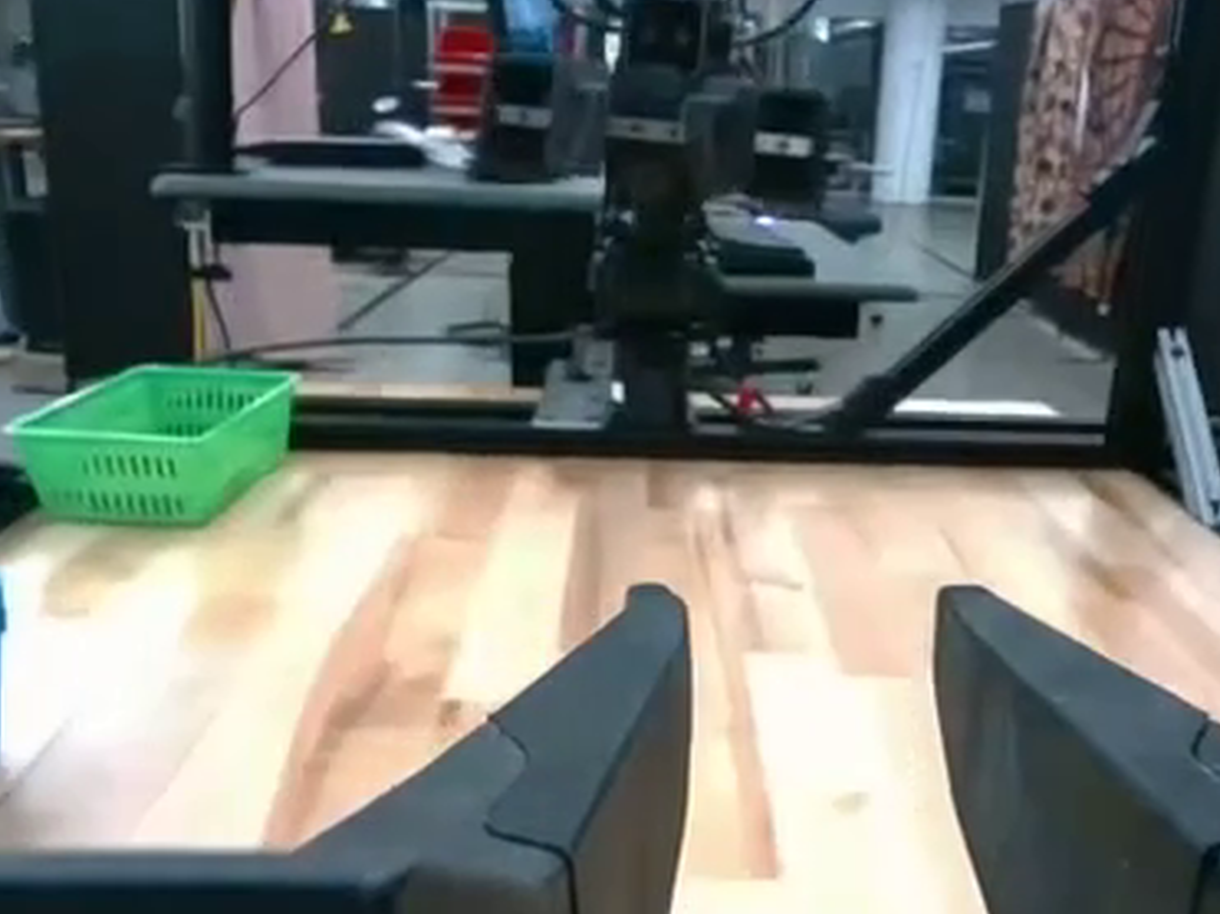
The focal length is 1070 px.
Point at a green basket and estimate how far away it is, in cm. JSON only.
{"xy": [143, 452], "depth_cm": 57.9}
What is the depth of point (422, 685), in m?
0.456
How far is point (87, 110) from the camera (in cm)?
286.7
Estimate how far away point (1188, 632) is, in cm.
54.0
